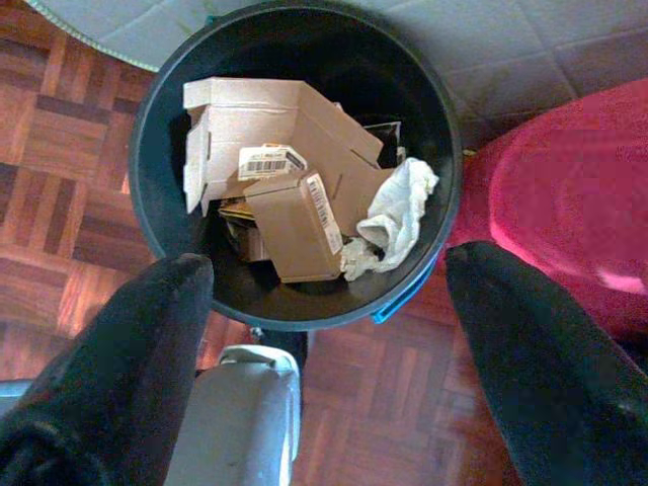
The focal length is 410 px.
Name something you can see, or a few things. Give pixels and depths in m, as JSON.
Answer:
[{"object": "black bin", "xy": [295, 167], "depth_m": 0.458}]

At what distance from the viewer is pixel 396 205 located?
386 mm

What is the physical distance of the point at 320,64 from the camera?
1.313 ft

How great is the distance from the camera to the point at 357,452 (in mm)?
626

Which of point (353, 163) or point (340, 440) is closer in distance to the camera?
point (353, 163)

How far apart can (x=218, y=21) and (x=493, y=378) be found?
35.8 cm

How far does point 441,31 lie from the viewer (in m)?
0.33

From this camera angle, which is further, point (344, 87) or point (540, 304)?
point (344, 87)

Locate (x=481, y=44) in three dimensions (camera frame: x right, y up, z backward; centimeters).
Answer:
(12.9, 16.0, -33.3)

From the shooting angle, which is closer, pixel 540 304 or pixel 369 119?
pixel 540 304

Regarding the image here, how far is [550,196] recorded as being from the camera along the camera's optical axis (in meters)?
0.27

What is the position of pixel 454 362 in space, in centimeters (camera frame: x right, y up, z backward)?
(19.9, -18.9, -62.5)

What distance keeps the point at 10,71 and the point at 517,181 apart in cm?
76.4

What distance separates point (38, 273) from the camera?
2.116ft

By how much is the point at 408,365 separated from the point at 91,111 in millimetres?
635

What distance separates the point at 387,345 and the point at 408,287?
1.076ft

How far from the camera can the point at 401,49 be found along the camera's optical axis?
32.9 cm

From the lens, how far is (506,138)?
12.96 inches
